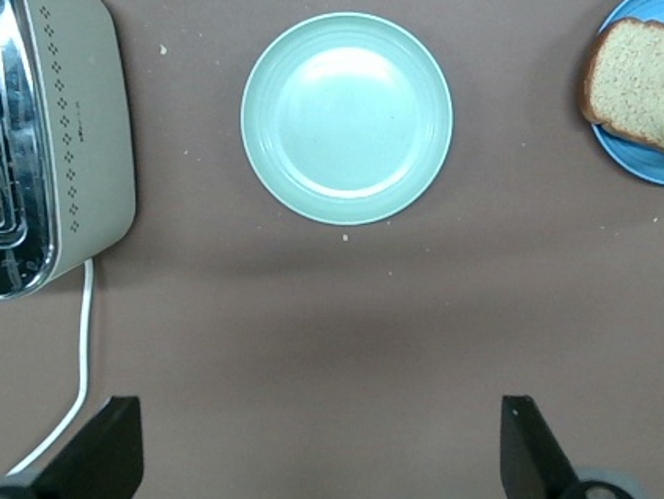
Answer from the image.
Prompt: fingers to the toaster at (8, 49) how far
Response: ~36.2 centimeters

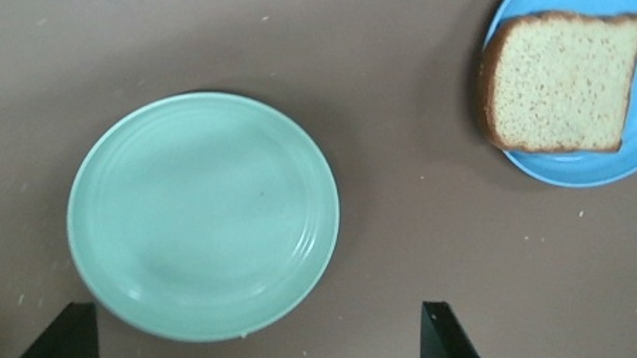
Prompt: fingers to the slice at (557, 68) how far
Response: ~32.7 centimeters

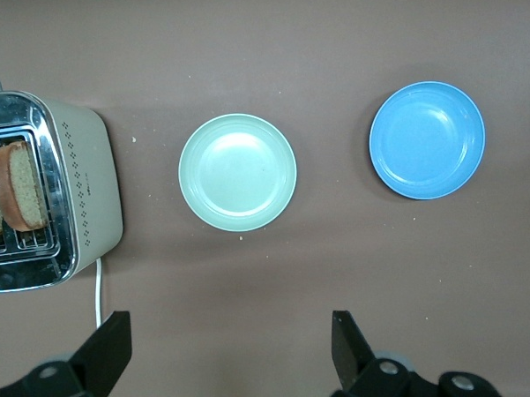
Prompt: fingers to the slice at (17, 187) how far
Response: ~34.6 centimeters

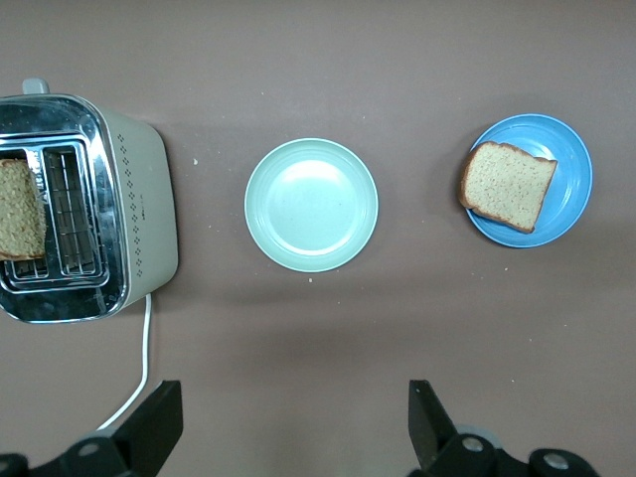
Prompt: fingers to the toaster at (97, 161) how far
Response: ~36.3 centimeters

